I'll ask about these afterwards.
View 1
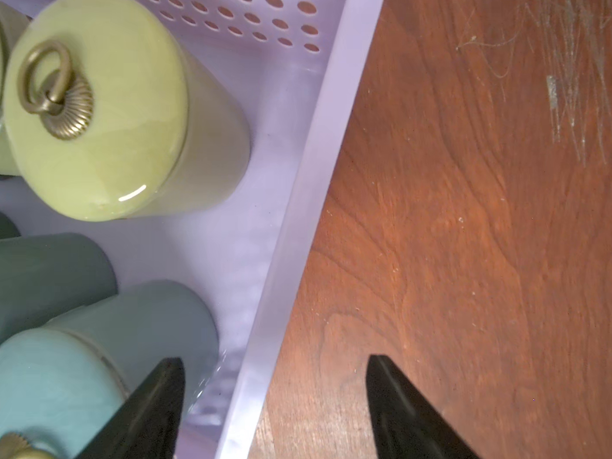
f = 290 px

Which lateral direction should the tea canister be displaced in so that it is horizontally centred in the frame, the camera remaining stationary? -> right
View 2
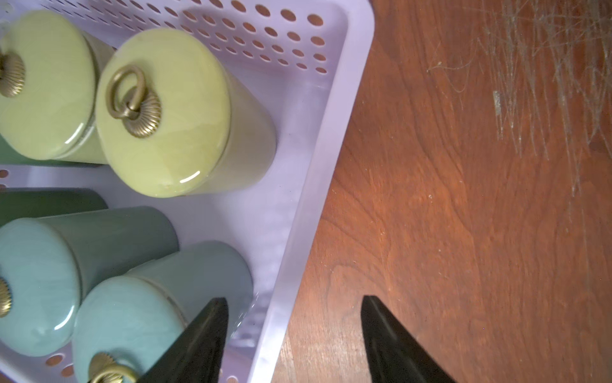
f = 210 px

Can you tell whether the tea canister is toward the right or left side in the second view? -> left
